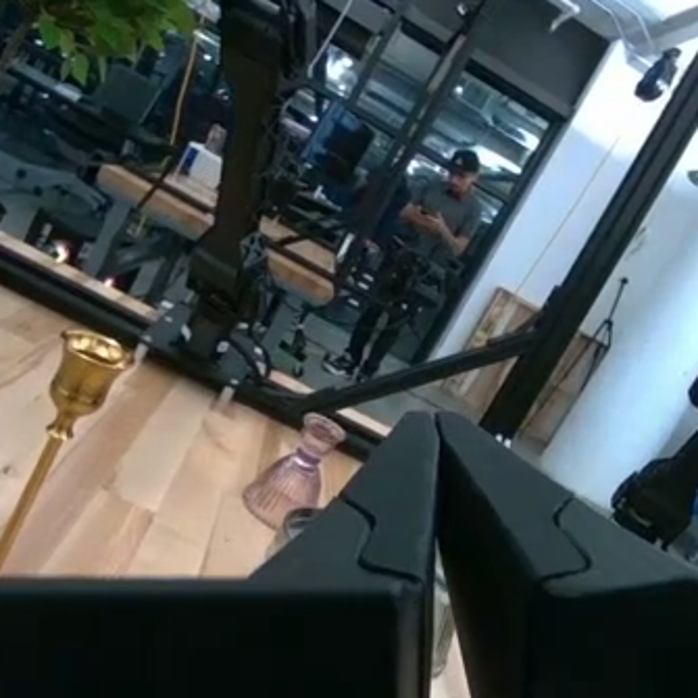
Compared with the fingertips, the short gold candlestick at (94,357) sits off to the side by 13.5 centimetres to the left.
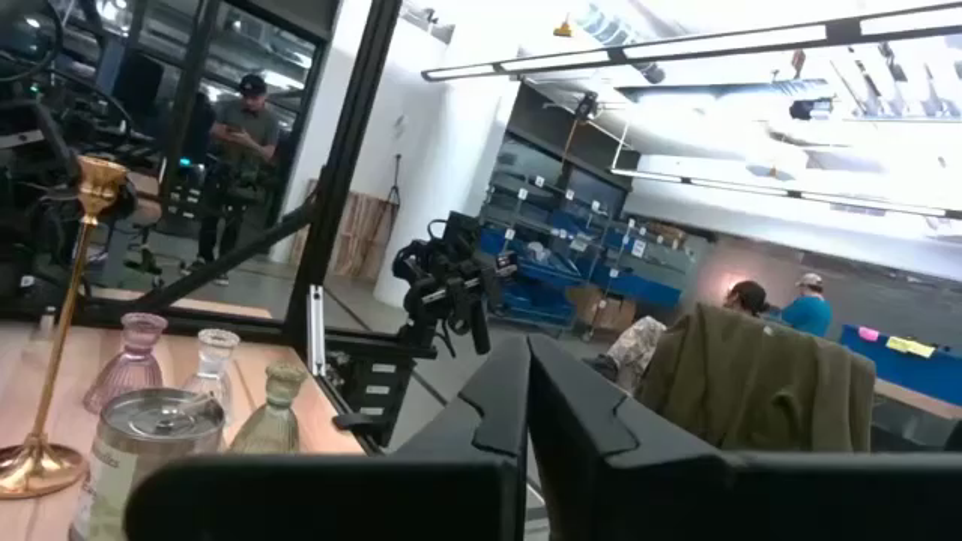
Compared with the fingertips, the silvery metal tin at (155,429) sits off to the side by 23.4 centimetres to the left.
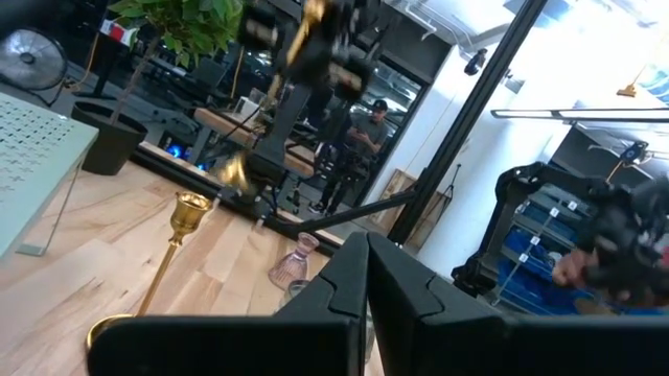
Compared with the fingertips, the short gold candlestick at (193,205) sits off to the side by 13.7 centimetres to the left.
